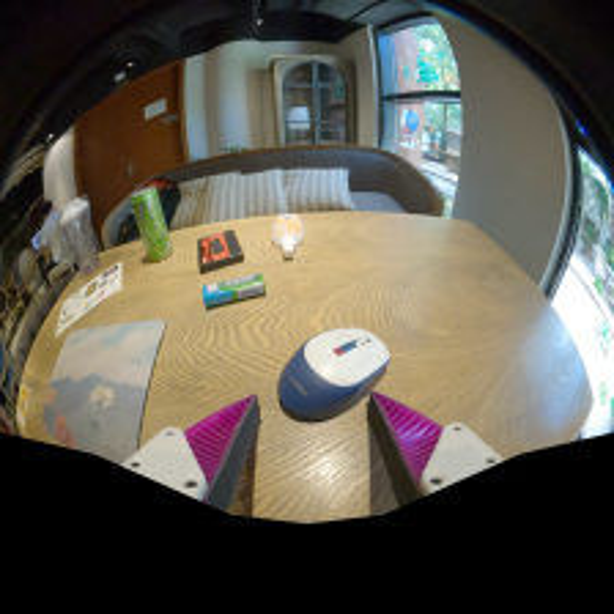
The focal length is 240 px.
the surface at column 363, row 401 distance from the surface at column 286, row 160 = 142.5 centimeters
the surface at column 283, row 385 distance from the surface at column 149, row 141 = 342.6 centimeters
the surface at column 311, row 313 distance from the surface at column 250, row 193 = 103.5 centimeters
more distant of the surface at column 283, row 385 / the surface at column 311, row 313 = the surface at column 311, row 313
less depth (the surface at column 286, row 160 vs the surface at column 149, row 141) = the surface at column 286, row 160
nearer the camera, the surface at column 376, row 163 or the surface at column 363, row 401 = the surface at column 363, row 401
